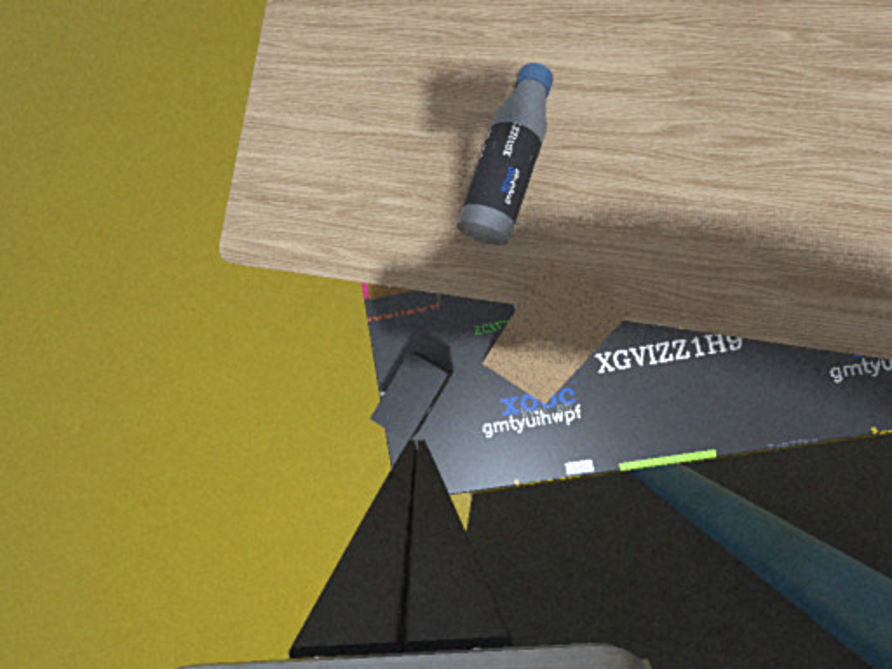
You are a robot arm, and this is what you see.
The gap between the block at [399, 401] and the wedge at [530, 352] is 0.027 m.
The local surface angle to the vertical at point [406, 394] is 90°.
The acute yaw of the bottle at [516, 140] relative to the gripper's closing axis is 69°.
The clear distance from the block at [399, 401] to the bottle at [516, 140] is 0.114 m.
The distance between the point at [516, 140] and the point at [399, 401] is 0.228 m.
